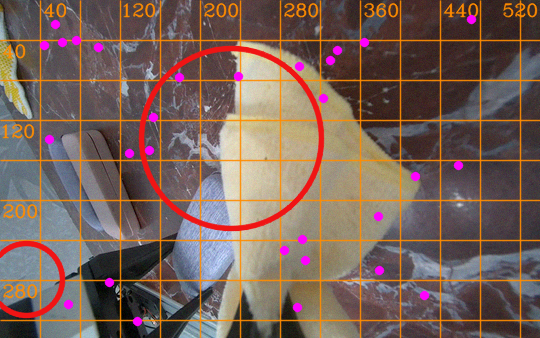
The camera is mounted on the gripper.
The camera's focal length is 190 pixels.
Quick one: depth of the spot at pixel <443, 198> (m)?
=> 0.103
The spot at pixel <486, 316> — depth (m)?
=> 0.113
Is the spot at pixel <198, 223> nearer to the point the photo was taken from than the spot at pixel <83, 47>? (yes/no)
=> Yes.
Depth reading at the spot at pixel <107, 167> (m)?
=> 0.273
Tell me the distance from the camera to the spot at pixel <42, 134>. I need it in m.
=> 0.409
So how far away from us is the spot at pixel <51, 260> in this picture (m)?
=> 0.558
